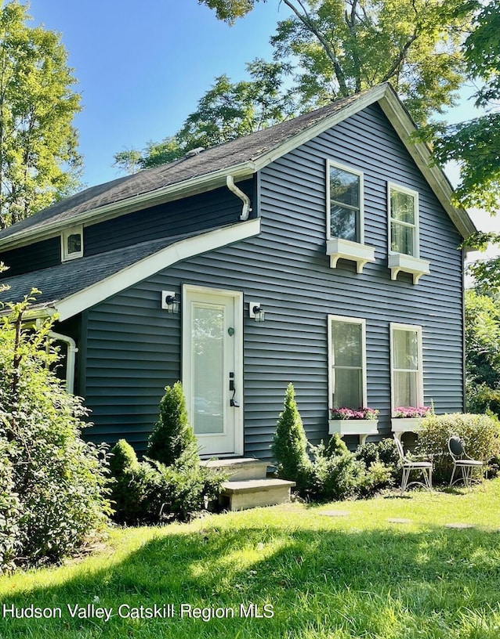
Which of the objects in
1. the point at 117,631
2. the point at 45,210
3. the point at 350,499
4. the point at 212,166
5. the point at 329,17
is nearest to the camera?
the point at 117,631

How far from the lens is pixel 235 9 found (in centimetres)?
2270

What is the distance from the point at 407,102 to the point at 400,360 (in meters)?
14.4

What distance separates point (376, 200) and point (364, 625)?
9.73 meters

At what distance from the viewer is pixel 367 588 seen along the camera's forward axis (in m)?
4.22

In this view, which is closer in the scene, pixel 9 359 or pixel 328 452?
pixel 9 359

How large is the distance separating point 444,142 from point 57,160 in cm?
2014

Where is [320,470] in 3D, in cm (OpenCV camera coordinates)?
(95, 203, 863)

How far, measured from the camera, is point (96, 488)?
18.7ft

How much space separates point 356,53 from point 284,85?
475 centimetres

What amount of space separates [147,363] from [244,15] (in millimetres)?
19051

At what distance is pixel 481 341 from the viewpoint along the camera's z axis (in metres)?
20.2

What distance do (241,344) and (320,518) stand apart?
301 centimetres

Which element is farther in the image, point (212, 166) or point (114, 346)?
point (212, 166)

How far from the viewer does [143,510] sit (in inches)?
264

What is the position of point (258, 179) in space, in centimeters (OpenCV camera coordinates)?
(12, -211, 966)

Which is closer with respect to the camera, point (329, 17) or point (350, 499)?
point (350, 499)

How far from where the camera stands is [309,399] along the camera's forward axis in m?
10.3

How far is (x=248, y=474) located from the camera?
28.5 feet

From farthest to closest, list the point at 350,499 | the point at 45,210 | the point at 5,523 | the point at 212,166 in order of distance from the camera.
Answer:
the point at 45,210, the point at 212,166, the point at 350,499, the point at 5,523

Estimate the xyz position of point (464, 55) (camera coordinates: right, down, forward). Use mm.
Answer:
(2792, -3445, 8344)

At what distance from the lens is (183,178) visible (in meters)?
10.3

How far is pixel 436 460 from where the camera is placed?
10.5 m
